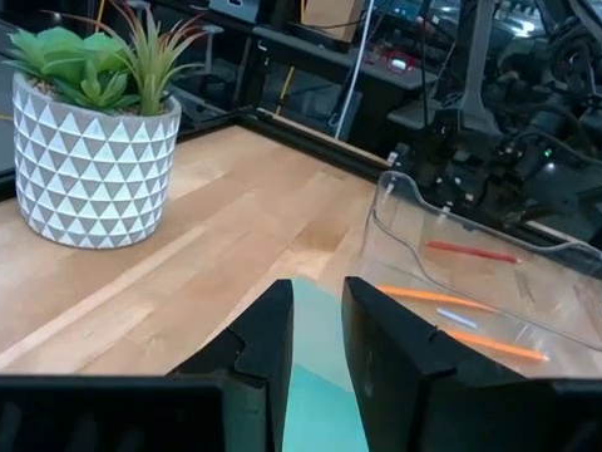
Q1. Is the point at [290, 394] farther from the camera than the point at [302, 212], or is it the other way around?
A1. The point at [302, 212]

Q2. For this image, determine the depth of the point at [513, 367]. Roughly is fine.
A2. About 15 inches

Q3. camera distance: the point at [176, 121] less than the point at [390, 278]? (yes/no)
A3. Yes

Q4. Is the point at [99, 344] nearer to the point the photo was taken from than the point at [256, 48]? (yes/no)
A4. Yes

